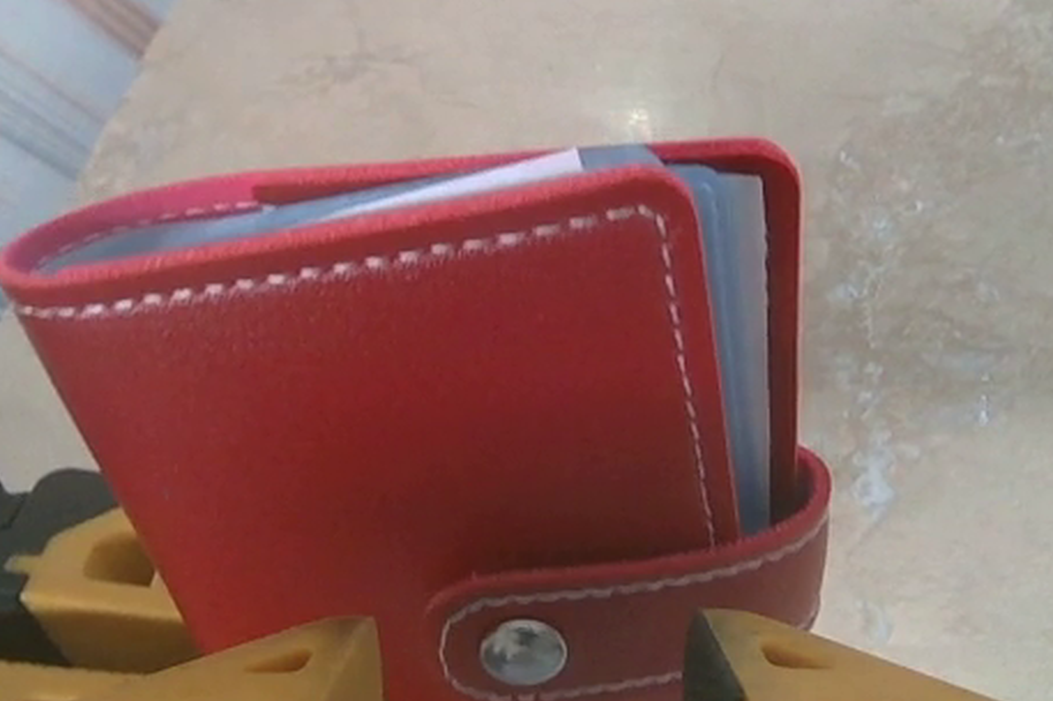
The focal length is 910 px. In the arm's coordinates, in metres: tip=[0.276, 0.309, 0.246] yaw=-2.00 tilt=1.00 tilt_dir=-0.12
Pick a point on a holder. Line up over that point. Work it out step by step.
Holder: pixel (399, 404)
Going straight down, the gripper lands at: (567, 663)
Gap right in the image ≈ -0.003 m
Gap up in the image ≈ 0.021 m
Image right, in the arm's axes = (cos(yaw), sin(yaw)) = (cos(-2.00), sin(-2.00)) = (-0.416, -0.909)
Image up, in the arm's axes = (-sin(yaw), cos(yaw)) = (0.909, -0.416)
Move = gap right × image right + gap up × image up = -0.003 × (-0.416, -0.909) + 0.021 × (0.909, -0.416) = (0.020, -0.006) m
Goal = tip + move = (0.276, 0.309) + (0.020, -0.006) = (0.296, 0.303) m
Length of the move = √(0.020² + (-0.006)²) = 0.021 m
Lined up already (within 0.02 m)? 0.021 ≥ 0.02, so no
